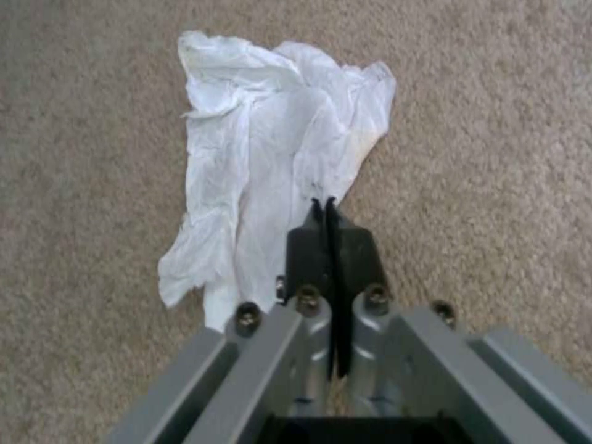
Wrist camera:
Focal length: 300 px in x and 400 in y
Check which of the crumpled white tissue at [271, 148] and the point at [303, 335] is farther from the camera.
Answer:
The crumpled white tissue at [271, 148]
Of the two, the point at [115, 179] and the point at [578, 331], which one is farther back?
Answer:
The point at [115, 179]
Which of the point at [547, 111] or the point at [351, 313] is the shorter distance from the camera?
Answer:
The point at [351, 313]
Give me the range from the camera to the point at [25, 273]. A rough figure will do.
Answer:
Approx. 148 millimetres
Can you measure the point at [351, 313] to the crumpled white tissue at [271, 148]? A rough figure will do.
Answer:
Approx. 74 millimetres
Find the real distance, not the image one, between the point at [303, 335] and the point at [486, 23]. A rough figure will do.
Answer:
Approx. 155 millimetres
